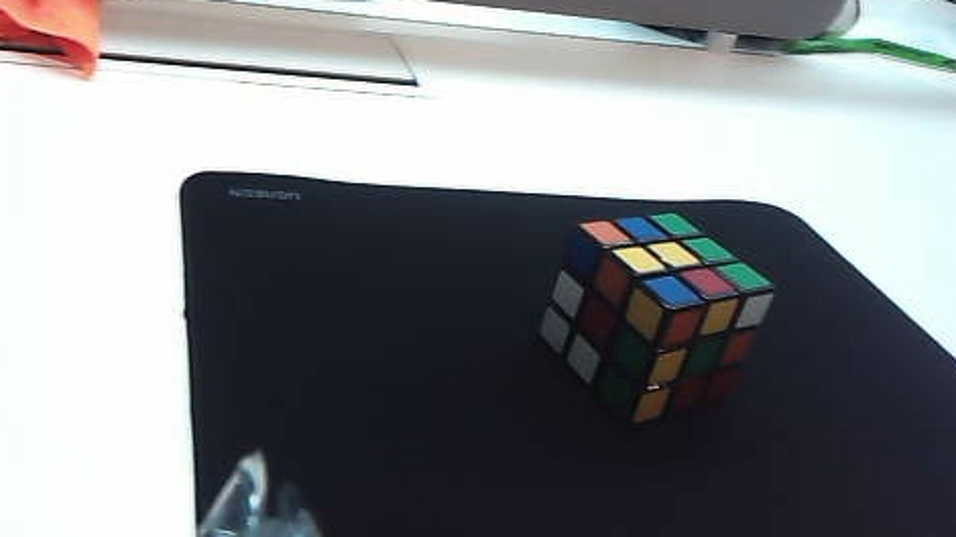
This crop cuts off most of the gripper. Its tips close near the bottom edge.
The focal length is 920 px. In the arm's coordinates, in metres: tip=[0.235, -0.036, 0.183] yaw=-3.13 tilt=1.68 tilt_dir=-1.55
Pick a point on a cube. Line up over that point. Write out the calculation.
Cube: pixel (658, 314)
Spot straight below the gripper: below the image
Gap right in the image ≈ 0.134 m
Gap up in the image ≈ 0.215 m
Image right, in the arm's axes = (cos(yaw), sin(yaw)) = (cos(-3.13), sin(-3.13)) = (-1.000, -0.012)
Image up, in the arm's axes = (-sin(yaw), cos(yaw)) = (0.012, -1.000)
Move = gap right × image right + gap up × image up = 0.134 × (-1.000, -0.012) + 0.215 × (0.012, -1.000) = (-0.131, -0.217) m
Target = tip + move = (0.235, -0.036) + (-0.131, -0.217) = (0.104, -0.253) m
Distance to move = √((-0.131)² + (-0.217)²) = 0.253 m
Lined up before moving (within 0.02 m)? 0.253 ≥ 0.02, so no
